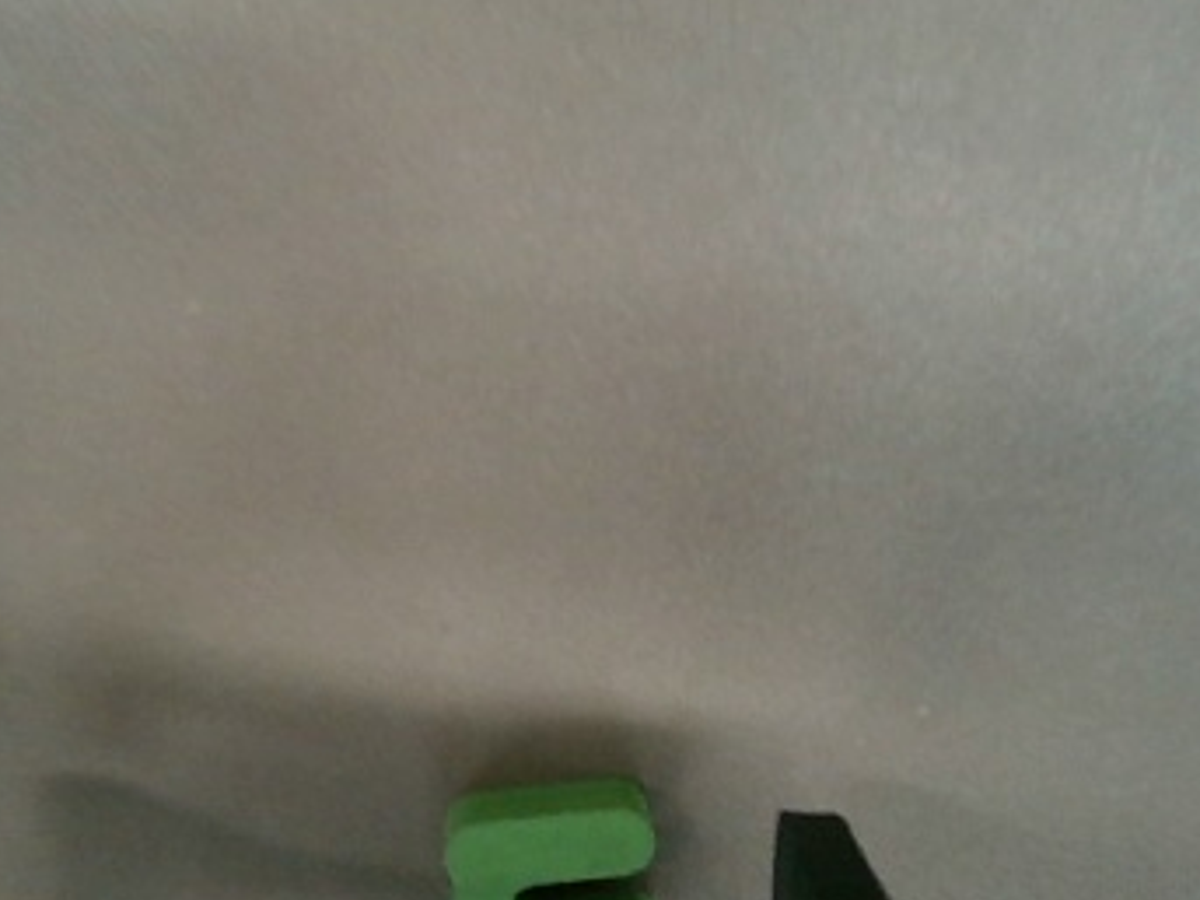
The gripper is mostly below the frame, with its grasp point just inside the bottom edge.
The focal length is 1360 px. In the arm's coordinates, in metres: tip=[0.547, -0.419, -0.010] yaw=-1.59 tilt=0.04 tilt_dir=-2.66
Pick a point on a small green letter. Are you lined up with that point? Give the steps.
Small green letter: at (558, 891)
Going straight down, the gripper lands at: (373, 888)
Offset right in the picture ≈ 0.022 m
Offset up in the picture ≈ 0.000 m
Picture right, in the arm's axes = (cos(yaw), sin(yaw)) = (cos(-1.59), sin(-1.59)) = (-0.019, -1.000)
Picture up, in the arm's axes = (-sin(yaw), cos(yaw)) = (1.000, -0.019)
Move = offset right × picture right + offset up × picture up = 0.022 × (-0.019, -1.000) + 0.000 × (1.000, -0.019) = (0.000, -0.022) m
Target = tip + move = (0.547, -0.419) + (0.000, -0.022) = (0.547, -0.441) m
Distance to move = √(0.000² + (-0.022)²) = 0.022 m
Lined up (within 0.02 m)? 0.022 ≥ 0.02, so no
